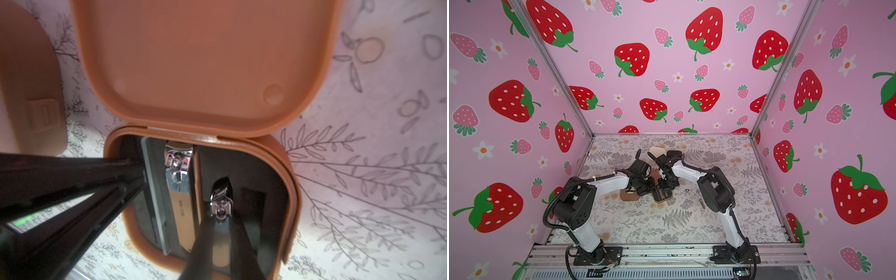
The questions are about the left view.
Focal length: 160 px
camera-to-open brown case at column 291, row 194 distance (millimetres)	78
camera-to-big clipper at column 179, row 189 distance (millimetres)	92
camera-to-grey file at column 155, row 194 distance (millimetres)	104
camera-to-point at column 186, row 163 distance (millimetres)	85
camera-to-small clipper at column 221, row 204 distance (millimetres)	92
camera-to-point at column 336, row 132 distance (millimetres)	71
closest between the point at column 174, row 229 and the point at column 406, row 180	point at column 406, row 180
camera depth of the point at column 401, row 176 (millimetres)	70
